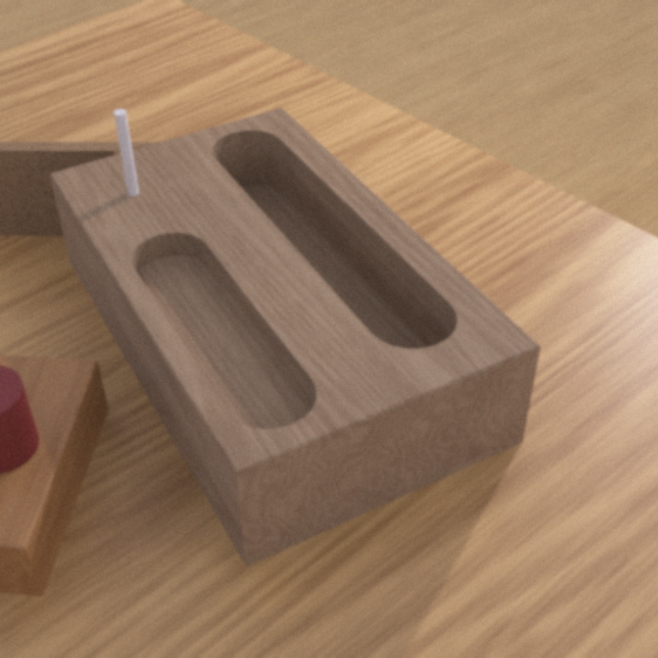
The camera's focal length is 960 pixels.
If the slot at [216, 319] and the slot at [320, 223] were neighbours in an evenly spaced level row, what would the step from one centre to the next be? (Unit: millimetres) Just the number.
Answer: 62
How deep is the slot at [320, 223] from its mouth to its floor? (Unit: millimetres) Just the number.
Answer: 27
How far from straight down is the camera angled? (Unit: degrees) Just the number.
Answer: 48
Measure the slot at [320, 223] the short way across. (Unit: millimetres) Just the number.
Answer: 29
